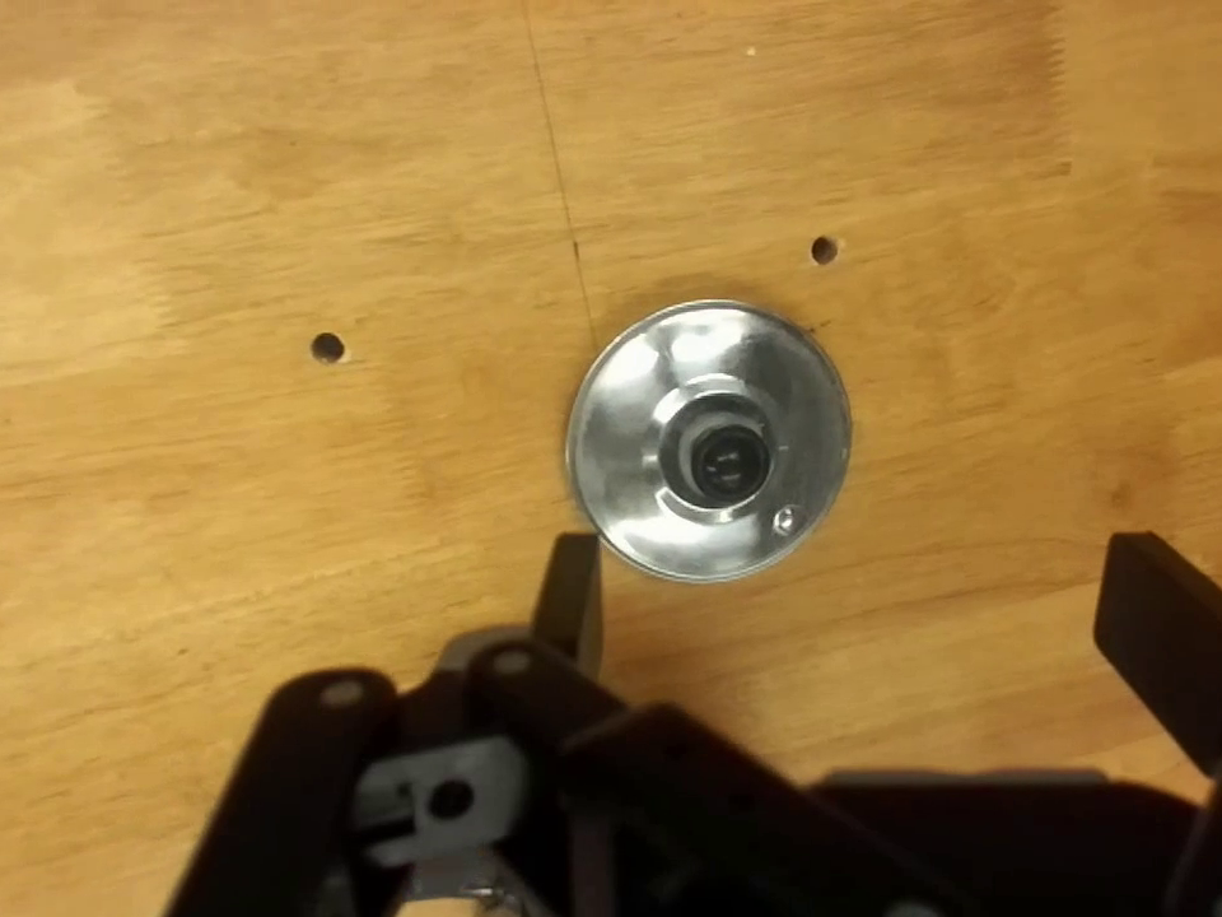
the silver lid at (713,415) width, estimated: 0.096 meters
